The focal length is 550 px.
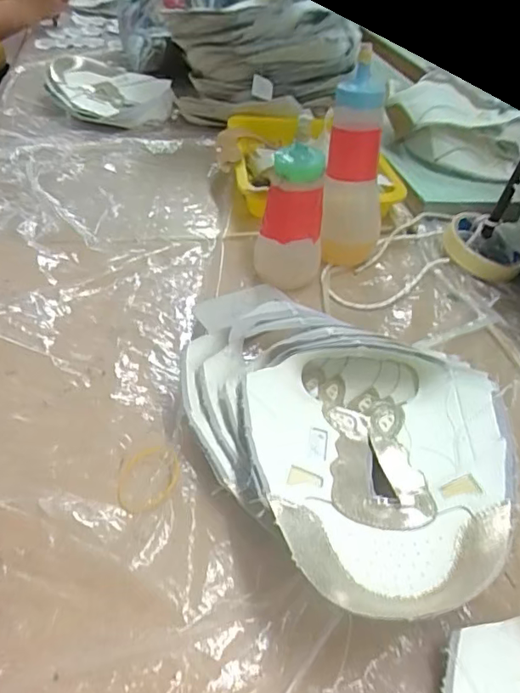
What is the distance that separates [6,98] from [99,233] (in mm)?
393

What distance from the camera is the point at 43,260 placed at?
0.531 m

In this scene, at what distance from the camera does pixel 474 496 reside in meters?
0.319

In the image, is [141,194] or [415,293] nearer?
[415,293]

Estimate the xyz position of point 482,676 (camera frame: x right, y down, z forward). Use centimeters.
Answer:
(11.5, 17.1, 28.3)

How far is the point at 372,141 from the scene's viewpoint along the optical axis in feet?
1.622

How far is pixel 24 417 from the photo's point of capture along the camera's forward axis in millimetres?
397

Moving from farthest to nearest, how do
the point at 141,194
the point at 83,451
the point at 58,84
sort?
the point at 58,84, the point at 141,194, the point at 83,451

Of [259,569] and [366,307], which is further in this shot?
[366,307]

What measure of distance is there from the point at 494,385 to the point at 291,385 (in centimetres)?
14.3

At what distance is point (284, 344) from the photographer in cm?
41.7

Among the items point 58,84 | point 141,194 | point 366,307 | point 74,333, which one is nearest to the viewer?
point 74,333

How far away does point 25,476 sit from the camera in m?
0.360

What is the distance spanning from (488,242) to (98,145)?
48.6 cm

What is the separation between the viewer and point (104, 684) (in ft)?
0.874

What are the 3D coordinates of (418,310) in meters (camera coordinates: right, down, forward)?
(0.151, -0.034, 0.522)

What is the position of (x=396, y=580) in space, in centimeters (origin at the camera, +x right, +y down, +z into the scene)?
(7.0, 12.1, 28.3)

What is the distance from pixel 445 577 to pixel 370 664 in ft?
0.210

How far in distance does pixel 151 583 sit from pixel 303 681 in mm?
97

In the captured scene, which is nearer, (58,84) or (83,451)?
(83,451)

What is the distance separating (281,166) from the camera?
0.473 metres

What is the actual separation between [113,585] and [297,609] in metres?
0.105

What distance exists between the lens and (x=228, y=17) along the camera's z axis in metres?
0.649
